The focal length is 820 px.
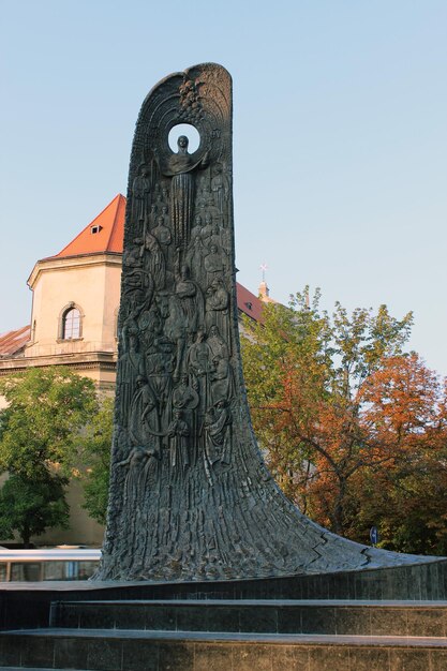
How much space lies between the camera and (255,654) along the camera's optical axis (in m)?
5.97

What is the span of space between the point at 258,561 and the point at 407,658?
416 cm

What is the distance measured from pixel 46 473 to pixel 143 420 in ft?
73.7

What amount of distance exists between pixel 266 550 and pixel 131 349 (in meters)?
3.16

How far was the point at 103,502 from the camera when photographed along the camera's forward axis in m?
28.7

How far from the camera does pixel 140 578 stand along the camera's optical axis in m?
9.66

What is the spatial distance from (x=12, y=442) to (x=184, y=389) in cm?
2212

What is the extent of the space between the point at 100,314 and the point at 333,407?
1585cm

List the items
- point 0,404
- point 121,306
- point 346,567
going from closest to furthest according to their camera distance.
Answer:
1. point 346,567
2. point 121,306
3. point 0,404

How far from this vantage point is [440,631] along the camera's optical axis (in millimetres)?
6418

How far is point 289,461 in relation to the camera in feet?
84.1

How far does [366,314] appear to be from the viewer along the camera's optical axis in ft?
88.8

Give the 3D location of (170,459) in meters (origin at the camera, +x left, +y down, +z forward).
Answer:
(0.67, 1.57, 10.48)

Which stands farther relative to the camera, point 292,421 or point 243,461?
point 292,421

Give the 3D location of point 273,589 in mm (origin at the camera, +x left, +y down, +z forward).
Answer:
(-548, 2757, 8961)

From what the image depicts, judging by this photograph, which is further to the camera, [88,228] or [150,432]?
[88,228]

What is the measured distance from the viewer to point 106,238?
38750 mm

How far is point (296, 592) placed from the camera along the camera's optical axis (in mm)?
8977

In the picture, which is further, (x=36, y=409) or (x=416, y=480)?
(x=36, y=409)

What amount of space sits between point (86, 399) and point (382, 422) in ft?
41.7

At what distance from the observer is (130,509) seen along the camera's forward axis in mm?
10273

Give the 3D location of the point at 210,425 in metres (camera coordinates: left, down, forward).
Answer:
(0.16, 1.14, 10.54)

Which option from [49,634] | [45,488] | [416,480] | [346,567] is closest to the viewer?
[49,634]
